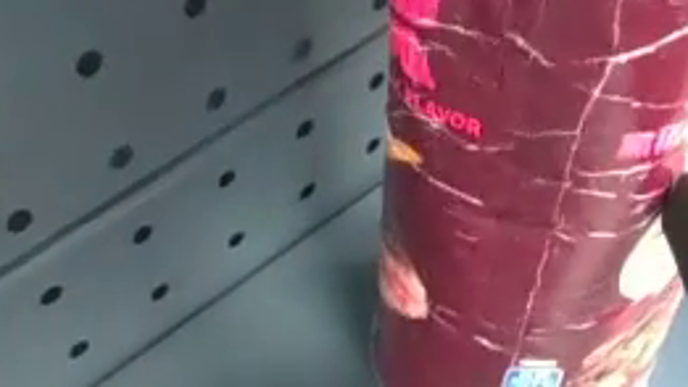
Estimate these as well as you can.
how far between the spot at (647,267) and the spot at (30,17)
Options: 11.3 centimeters | 23.5 centimeters
Answer: 11.3 centimeters
Order the spot at (30,17) and the spot at (330,311) by distance to the camera: which is closest?
Options: the spot at (30,17) | the spot at (330,311)
Answer: the spot at (30,17)
please estimate depth for the spot at (199,269)
Options: 21.8 centimeters | 35.7 centimeters | 13.4 centimeters
Answer: 21.8 centimeters
Range to the spot at (528,232)?
Options: 7.1 centimeters | 14.1 centimeters | 3.6 centimeters | 1.8 centimeters
Answer: 14.1 centimeters
depth of the spot at (647,267)
Options: 26.3 centimeters | 14.7 centimeters
Answer: 14.7 centimeters
quick q: the spot at (510,272) under 8 centimeters from the cam?
Options: No | Yes
Answer: No
